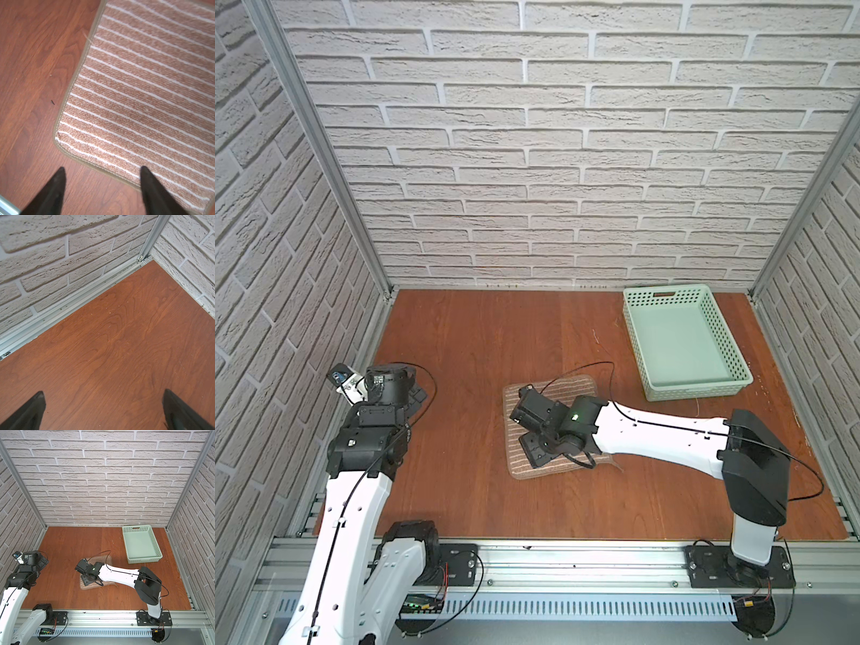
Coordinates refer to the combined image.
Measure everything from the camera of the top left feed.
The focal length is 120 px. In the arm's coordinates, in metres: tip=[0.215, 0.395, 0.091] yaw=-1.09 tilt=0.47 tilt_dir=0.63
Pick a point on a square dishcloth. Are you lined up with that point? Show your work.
Square dishcloth: pixel (161, 93)
Spot straight below the gripper: (111, 145)
Gap right in the image ~ 0.068 m
Gap up in the image ~ 0.068 m
Image right, in the arm's axes = (cos(yaw), sin(yaw)) = (cos(-1.09), sin(-1.09)) = (0.462, -0.887)
Image up, in the arm's axes = (-sin(yaw), cos(yaw)) = (0.887, 0.462)
Move = gap right * image right + gap up * image up = 0.068 * (0.462, -0.887) + 0.068 * (0.887, 0.462) = (0.092, -0.029) m
Target = tip + move = (0.215, 0.395) + (0.092, -0.029) = (0.307, 0.366) m
Length of the move = sqrt(0.092**2 + (-0.029)**2) = 0.096 m
Lined up (within 0.02 m)? 0.096 >= 0.02, so no
